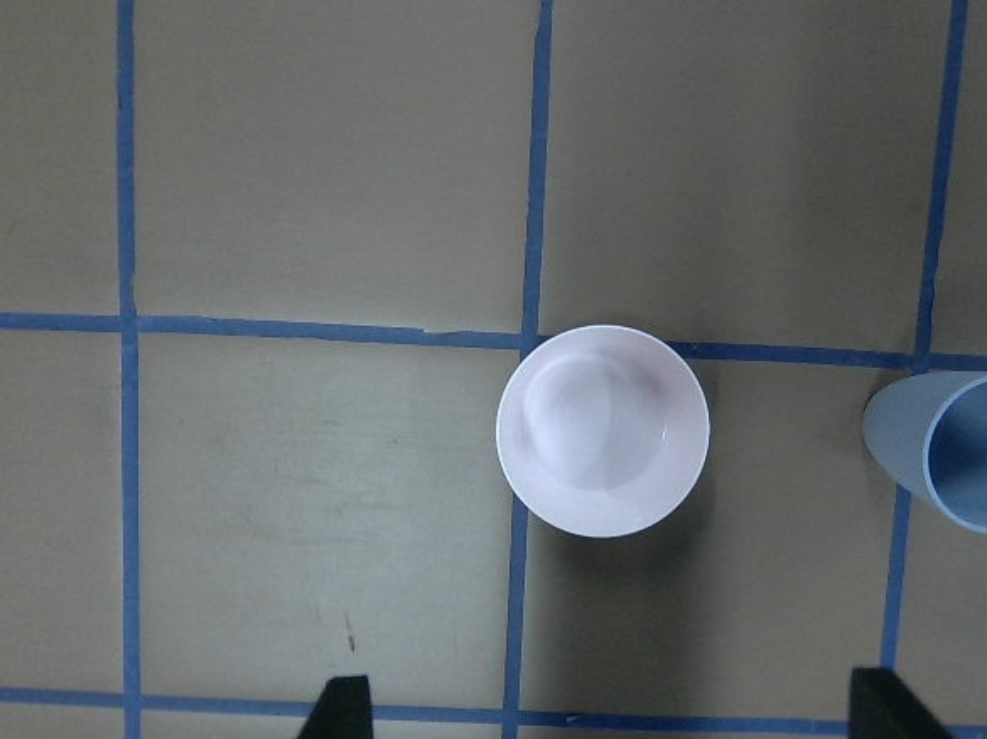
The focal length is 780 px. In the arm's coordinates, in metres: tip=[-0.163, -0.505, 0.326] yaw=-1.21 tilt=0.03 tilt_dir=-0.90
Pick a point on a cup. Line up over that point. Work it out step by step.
Cup: pixel (984, 446)
Spot straight below the gripper: (554, 447)
Error right in the image: about 0.243 m
Error up in the image: about 0.003 m
Image right, in the arm's axes = (cos(yaw), sin(yaw)) = (cos(-1.21), sin(-1.21)) = (0.353, -0.936)
Image up, in the arm's axes = (-sin(yaw), cos(yaw)) = (0.936, 0.353)
Move = error right * image right + error up * image up = 0.243 * (0.353, -0.936) + 0.003 * (0.936, 0.353) = (0.089, -0.226) m
Goal = tip + move = (-0.163, -0.505) + (0.089, -0.226) = (-0.074, -0.731) m
Length of the move = sqrt(0.089^2 + (-0.226)^2) = 0.243 m
Lined up to begin with (within 0.02 m)? 0.243 >= 0.02, so no
